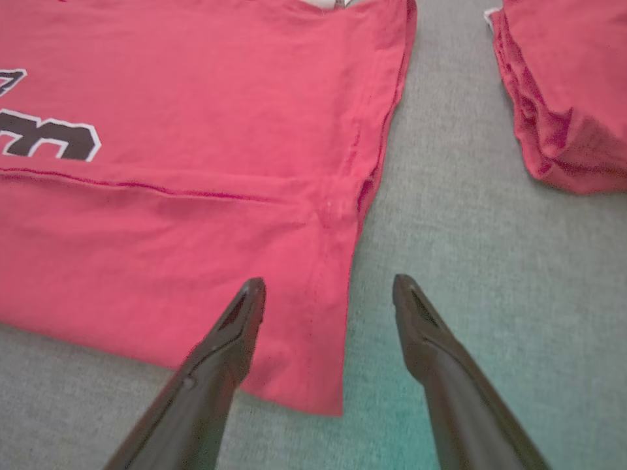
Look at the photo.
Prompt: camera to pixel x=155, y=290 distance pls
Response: About 5.1 inches

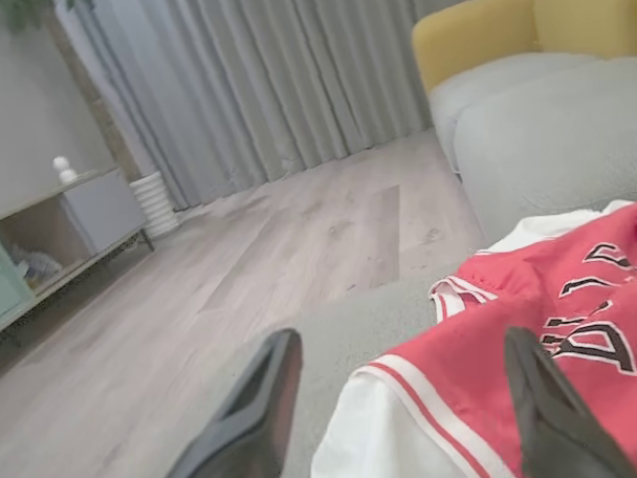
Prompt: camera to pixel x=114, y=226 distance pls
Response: About 111.4 inches

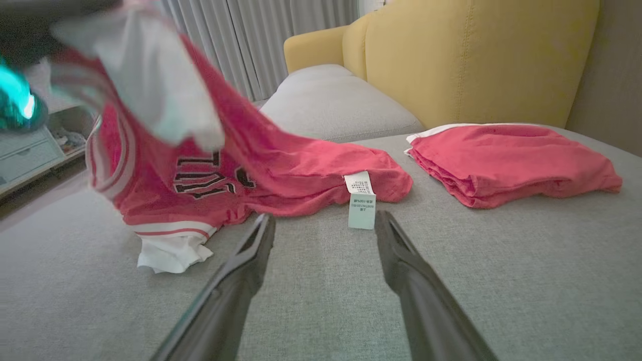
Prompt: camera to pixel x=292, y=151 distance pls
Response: About 11.6 inches

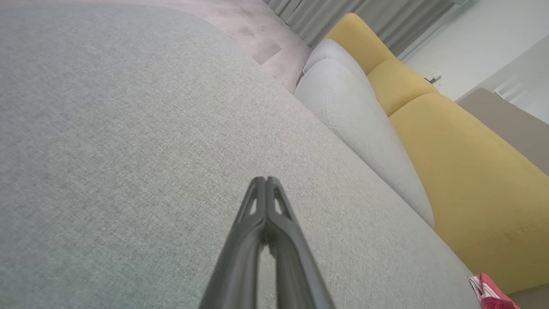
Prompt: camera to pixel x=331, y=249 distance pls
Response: About 8.8 inches

